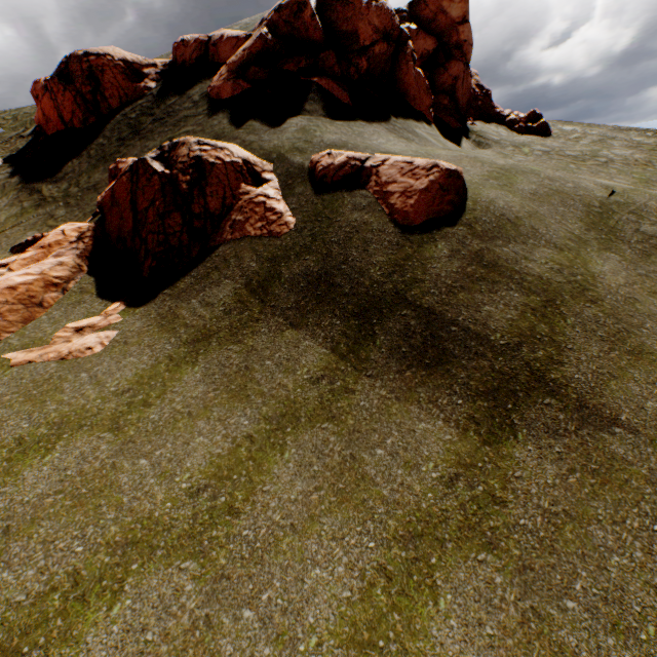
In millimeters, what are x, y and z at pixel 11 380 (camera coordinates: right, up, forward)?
(-7148, -1170, 7414)

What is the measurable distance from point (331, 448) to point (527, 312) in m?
5.31

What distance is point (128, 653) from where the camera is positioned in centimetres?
401

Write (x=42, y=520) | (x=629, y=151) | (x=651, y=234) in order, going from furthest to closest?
(x=629, y=151) > (x=651, y=234) > (x=42, y=520)

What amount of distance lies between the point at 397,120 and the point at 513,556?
16869 mm

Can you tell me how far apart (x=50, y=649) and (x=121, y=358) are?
5.33 m

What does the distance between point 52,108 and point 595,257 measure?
87.2ft

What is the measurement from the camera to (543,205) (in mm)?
10508

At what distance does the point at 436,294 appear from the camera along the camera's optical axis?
308 inches

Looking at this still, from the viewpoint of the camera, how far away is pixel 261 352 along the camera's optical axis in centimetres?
779

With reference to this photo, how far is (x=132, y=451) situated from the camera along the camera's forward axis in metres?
6.14

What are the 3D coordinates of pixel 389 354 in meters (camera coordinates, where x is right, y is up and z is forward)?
(1.35, -0.58, 7.26)

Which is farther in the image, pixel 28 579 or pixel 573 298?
pixel 573 298

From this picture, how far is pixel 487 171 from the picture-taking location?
11.9 m

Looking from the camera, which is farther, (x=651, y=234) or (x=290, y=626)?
(x=651, y=234)

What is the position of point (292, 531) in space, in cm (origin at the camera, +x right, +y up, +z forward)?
(-57, -316, 511)

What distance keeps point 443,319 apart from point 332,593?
5.45 m

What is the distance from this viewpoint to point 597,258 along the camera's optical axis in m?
9.05

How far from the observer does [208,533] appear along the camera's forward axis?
16.7 feet

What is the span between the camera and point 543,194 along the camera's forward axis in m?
11.1

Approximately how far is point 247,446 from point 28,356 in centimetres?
616

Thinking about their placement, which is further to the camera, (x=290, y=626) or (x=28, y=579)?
(x=28, y=579)

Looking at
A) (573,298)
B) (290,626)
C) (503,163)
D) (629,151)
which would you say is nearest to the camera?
(290,626)
